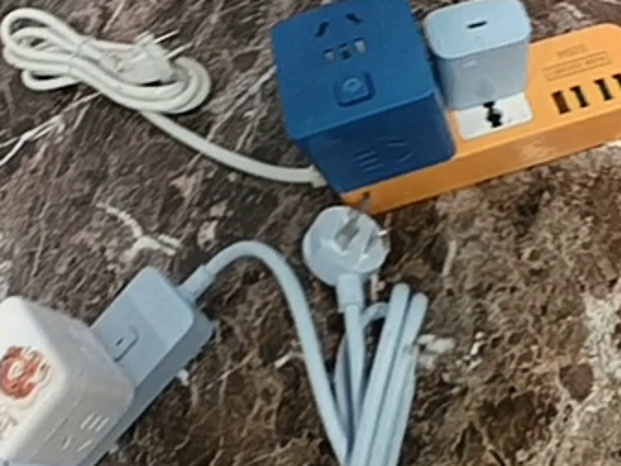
How broad is the blue cube socket at [361, 95]?
(A) 2.8 cm
(B) 12.4 cm
(C) 1.3 cm
(D) 5.9 cm
(D) 5.9 cm
Find the distance between the white adapter at [39, 391] and the camera.
(A) 5.3 cm
(B) 10.9 cm
(C) 22.6 cm
(C) 22.6 cm
How far does the camera sit from the blue cube socket at [361, 95]?
(A) 37.6 cm
(B) 23.1 cm
(B) 23.1 cm
